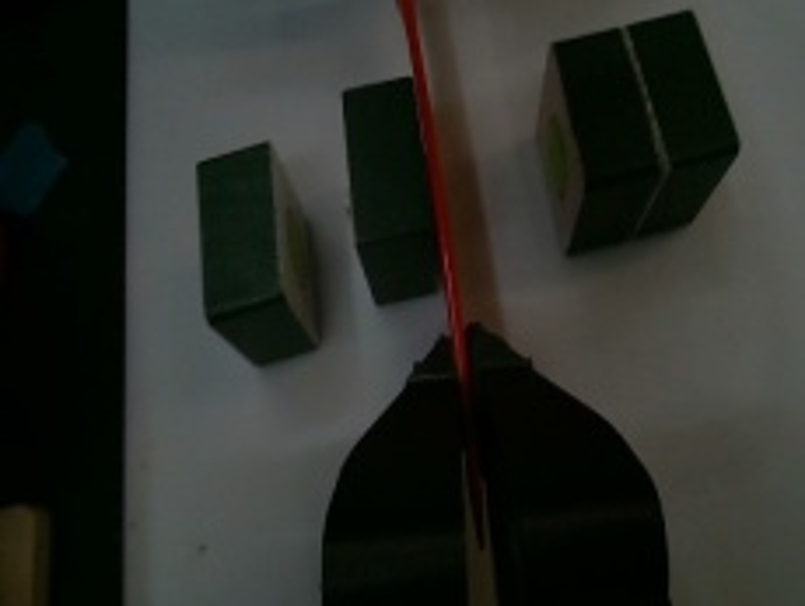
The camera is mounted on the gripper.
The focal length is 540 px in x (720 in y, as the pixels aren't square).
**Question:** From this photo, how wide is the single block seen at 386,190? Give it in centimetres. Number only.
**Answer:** 2.0

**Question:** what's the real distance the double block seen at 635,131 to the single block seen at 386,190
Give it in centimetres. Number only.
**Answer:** 6.7

